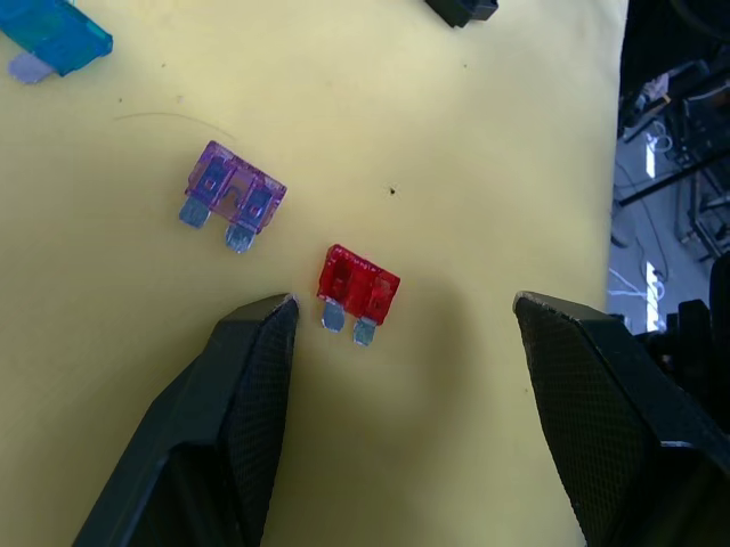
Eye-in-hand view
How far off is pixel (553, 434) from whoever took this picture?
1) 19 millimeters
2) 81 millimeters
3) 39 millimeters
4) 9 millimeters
2
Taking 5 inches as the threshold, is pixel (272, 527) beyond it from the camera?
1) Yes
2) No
2
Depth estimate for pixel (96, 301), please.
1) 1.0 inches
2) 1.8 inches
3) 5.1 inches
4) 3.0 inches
4
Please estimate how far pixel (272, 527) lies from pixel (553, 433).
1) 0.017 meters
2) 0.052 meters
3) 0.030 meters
2
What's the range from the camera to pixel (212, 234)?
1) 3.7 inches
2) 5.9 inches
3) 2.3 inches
1
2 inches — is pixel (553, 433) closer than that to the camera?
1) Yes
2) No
2
